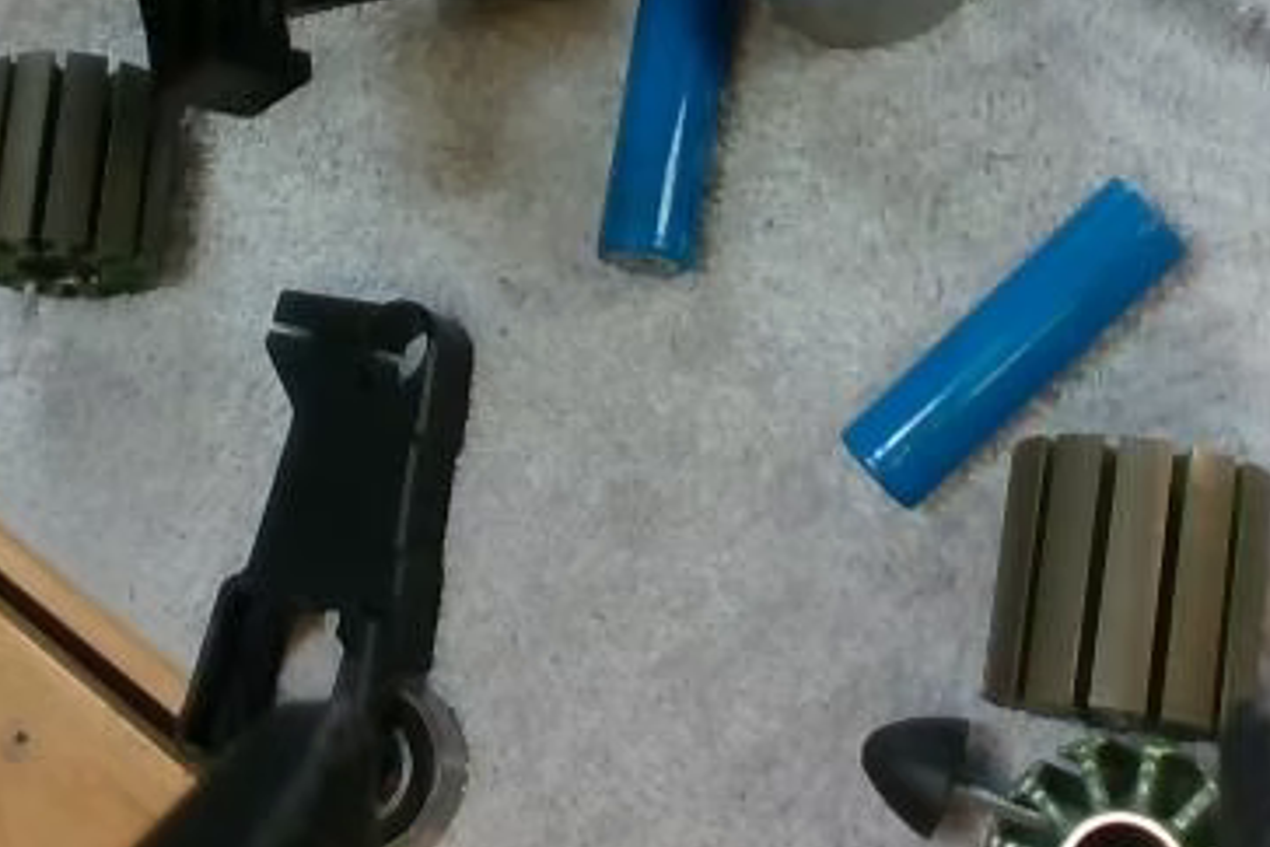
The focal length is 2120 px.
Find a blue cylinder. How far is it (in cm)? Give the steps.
Position in the image: (1093, 271)
Edge pixels: (875, 475), (1154, 210)
Apparent size = sqrt((1154 - 875)^2 + (475 - 210)^2) = 385 px
True size ≈ 6.3 cm
Depth = focal length * true size / apparent size = 2120 * 6.3 / 385 = 34.7 cm
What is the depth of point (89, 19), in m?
0.48
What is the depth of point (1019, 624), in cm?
32.1
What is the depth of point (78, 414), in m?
0.44
